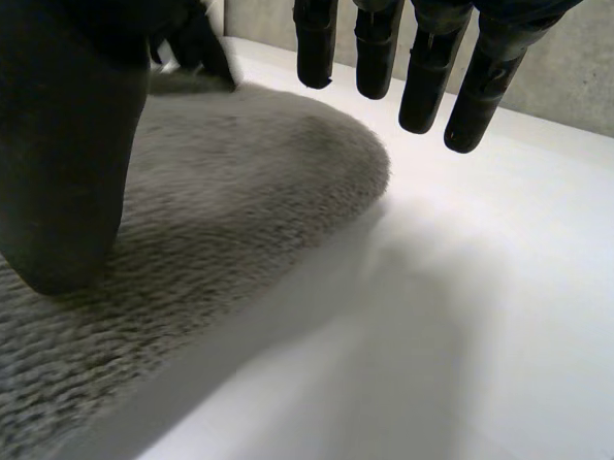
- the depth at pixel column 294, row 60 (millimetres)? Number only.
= 716
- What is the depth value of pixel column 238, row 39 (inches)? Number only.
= 32.8
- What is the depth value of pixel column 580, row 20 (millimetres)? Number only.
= 503
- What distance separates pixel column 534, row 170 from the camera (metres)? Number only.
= 0.388
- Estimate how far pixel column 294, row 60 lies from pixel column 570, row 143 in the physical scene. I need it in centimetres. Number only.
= 45.3
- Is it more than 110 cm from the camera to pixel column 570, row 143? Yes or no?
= No.
